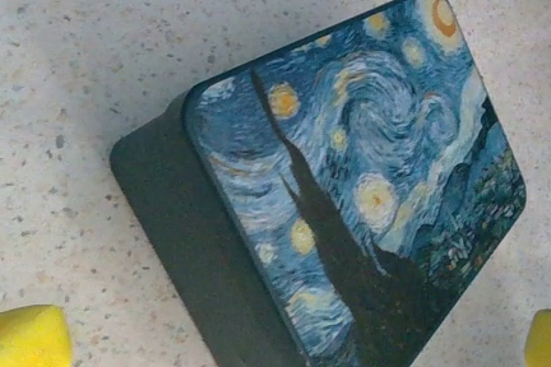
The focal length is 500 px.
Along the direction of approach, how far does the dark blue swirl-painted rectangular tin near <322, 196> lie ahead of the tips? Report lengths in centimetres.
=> Around 8.4 centimetres
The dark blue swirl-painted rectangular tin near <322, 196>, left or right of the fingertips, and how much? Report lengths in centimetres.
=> Right by 0.9 centimetres
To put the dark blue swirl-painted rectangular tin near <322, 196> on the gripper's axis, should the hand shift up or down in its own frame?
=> Down
